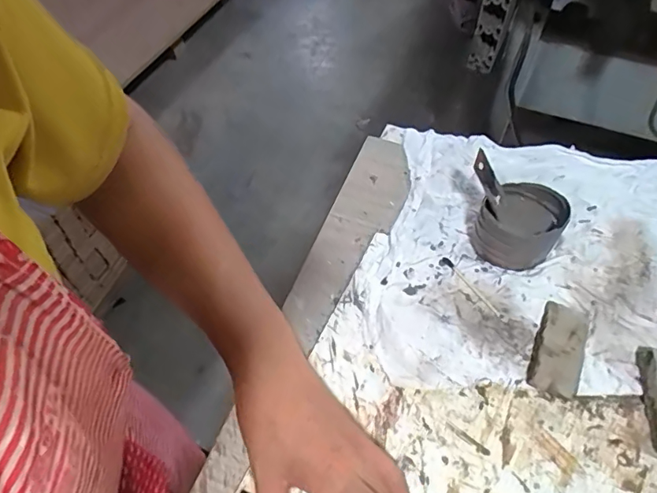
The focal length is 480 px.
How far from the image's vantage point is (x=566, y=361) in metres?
0.349

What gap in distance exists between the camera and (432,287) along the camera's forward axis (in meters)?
0.400

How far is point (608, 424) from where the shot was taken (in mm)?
340

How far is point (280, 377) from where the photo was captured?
29.3 cm

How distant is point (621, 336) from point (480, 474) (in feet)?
0.504

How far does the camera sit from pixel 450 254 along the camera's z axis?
16.40 inches

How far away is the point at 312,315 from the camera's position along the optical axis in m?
0.396

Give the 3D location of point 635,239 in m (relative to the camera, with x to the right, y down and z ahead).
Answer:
(0.265, -0.006, 0.417)

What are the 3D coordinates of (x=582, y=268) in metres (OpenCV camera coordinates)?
(0.207, 0.018, 0.394)

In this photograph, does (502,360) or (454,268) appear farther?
(454,268)

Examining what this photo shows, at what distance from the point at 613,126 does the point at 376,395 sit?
51.92 inches

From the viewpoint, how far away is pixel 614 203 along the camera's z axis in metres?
0.426

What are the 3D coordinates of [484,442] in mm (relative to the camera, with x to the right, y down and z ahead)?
(108, 136, 335)

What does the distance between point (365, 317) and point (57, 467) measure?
9.70 inches

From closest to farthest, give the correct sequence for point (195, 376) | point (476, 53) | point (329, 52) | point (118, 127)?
point (118, 127) → point (476, 53) → point (195, 376) → point (329, 52)

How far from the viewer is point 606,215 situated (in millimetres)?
419

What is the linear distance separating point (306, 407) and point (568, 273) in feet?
0.797

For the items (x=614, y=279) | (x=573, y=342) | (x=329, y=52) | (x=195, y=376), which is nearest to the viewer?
(x=573, y=342)

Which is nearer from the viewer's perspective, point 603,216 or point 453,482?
point 453,482

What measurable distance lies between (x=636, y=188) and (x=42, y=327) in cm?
46.3

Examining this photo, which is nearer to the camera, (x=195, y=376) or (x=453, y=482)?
(x=453, y=482)

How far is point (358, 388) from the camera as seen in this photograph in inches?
14.04

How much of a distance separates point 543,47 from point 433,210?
3.500ft
